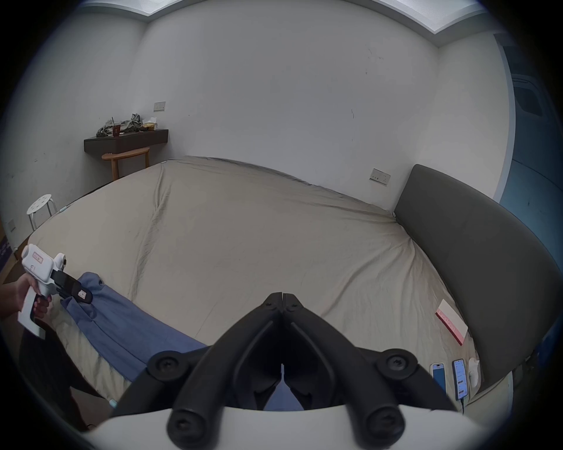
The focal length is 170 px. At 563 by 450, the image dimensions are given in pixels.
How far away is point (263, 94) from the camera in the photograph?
1.032m

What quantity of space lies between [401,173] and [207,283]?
1.564m

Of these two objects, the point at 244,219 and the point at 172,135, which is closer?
the point at 244,219

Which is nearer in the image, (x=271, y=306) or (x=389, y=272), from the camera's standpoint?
(x=271, y=306)

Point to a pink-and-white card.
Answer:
[451, 322]

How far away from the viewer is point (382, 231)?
887 millimetres

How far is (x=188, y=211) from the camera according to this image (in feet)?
1.984

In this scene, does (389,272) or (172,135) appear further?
(172,135)

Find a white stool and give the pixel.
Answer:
(41, 204)

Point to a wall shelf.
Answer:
(127,140)

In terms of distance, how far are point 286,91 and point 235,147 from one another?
0.628 meters

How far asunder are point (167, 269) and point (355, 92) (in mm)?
1519

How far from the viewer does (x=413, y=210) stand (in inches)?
39.11

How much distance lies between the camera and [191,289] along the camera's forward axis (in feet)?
1.118

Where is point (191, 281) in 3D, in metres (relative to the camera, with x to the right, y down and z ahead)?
(-0.221, 0.139, 0.360)

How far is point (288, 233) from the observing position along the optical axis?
0.639 metres

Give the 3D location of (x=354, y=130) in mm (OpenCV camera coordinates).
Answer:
(568, -734, 1071)

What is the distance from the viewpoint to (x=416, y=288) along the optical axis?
0.510 m

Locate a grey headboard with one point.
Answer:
(488, 258)

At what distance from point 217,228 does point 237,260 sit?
0.557 ft

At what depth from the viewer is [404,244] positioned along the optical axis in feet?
2.686
